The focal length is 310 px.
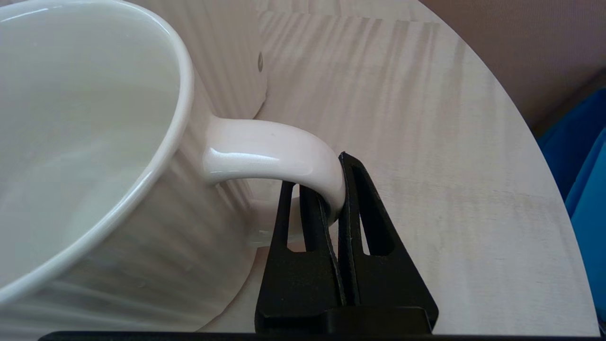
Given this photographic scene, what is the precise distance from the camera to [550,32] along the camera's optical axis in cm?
35.4

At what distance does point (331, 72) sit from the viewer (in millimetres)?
200

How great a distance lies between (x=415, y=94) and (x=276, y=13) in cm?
12.3

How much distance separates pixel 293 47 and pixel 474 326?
0.630ft

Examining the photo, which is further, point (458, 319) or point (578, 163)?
point (578, 163)

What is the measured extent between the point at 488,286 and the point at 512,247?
2.4cm

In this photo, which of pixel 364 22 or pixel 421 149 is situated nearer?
pixel 421 149

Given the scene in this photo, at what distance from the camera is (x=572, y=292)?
5.15 inches

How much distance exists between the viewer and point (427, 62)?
8.00 inches

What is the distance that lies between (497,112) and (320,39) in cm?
12.5

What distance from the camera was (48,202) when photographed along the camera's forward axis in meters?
0.115

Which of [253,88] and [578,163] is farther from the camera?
[578,163]

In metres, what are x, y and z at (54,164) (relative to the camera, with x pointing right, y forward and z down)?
(-0.097, 0.117, -0.003)

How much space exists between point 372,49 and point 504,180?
0.386 ft

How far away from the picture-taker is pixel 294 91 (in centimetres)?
19.3

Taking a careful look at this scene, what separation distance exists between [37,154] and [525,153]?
23.0 cm

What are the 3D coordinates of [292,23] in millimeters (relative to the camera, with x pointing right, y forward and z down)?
(-9, 226, -111)

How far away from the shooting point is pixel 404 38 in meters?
0.214

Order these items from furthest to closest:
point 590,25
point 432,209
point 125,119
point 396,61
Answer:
point 590,25 > point 396,61 > point 432,209 > point 125,119

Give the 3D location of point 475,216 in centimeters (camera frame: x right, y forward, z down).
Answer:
(8.4, 14.9, 2.2)

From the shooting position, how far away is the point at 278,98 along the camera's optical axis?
0.628 feet

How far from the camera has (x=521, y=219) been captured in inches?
5.82

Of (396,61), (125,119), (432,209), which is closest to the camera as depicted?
(125,119)
